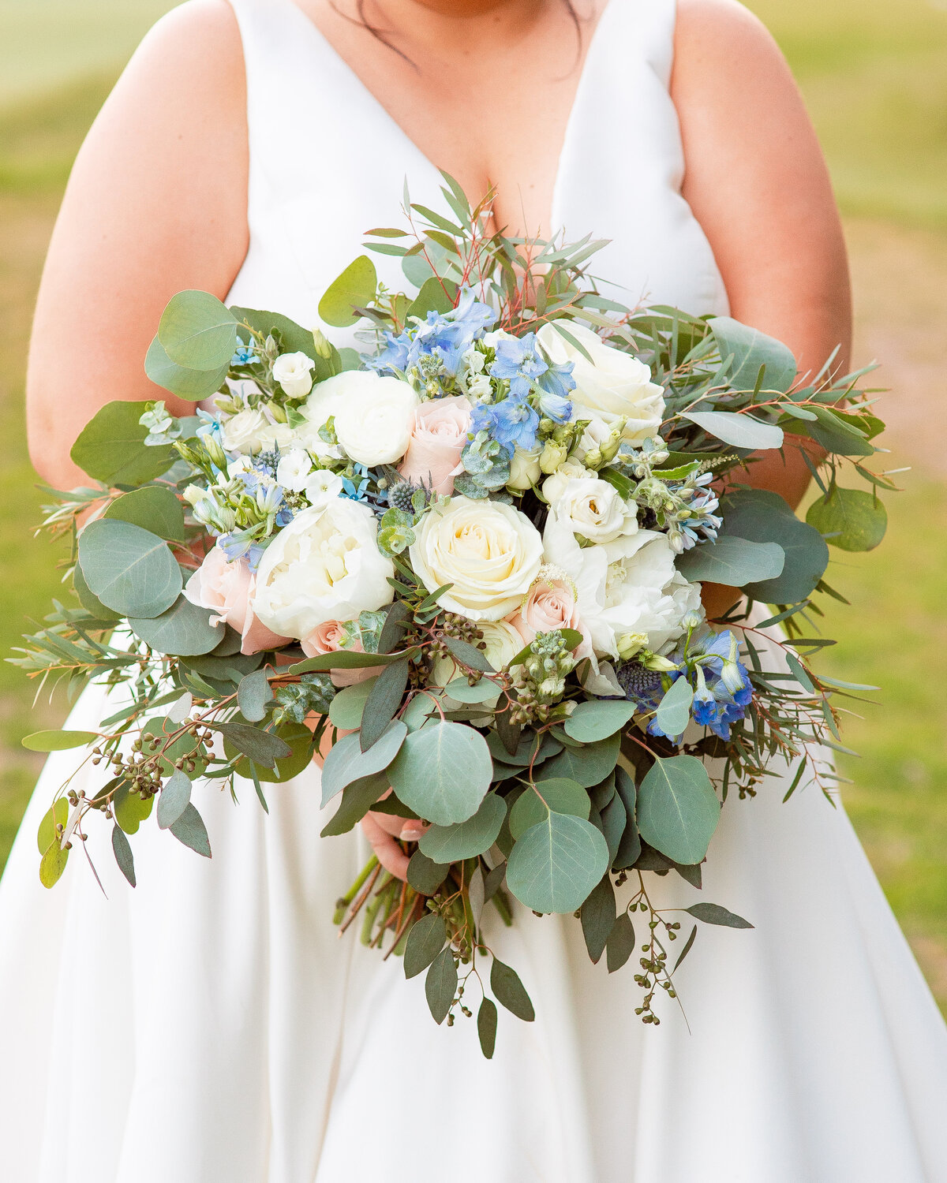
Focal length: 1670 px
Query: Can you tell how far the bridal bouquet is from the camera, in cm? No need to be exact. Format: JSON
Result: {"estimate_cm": 86}
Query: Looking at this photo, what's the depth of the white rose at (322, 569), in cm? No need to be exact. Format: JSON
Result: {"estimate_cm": 86}
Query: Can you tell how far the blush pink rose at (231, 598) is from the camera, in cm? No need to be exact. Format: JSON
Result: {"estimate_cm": 88}
